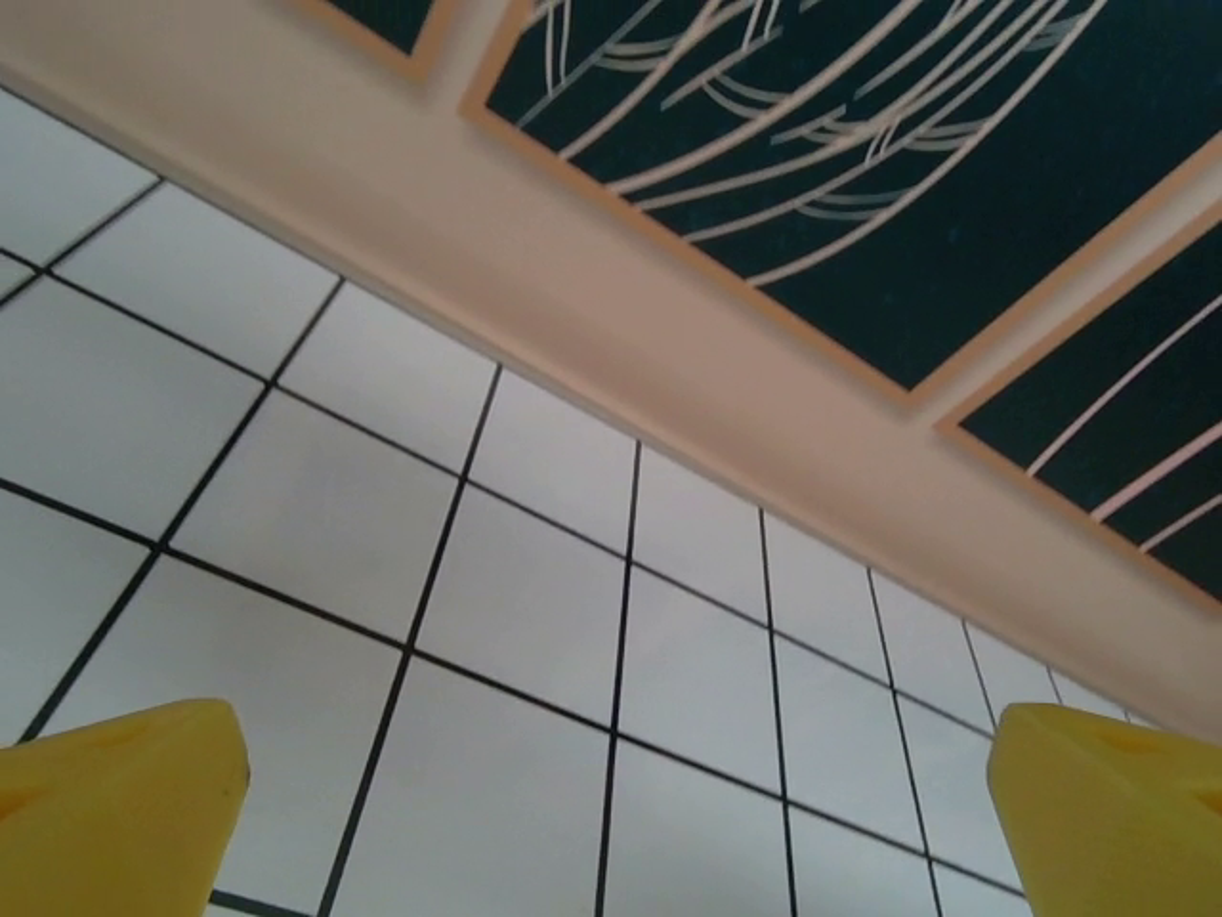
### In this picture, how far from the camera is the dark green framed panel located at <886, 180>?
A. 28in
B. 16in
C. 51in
B.

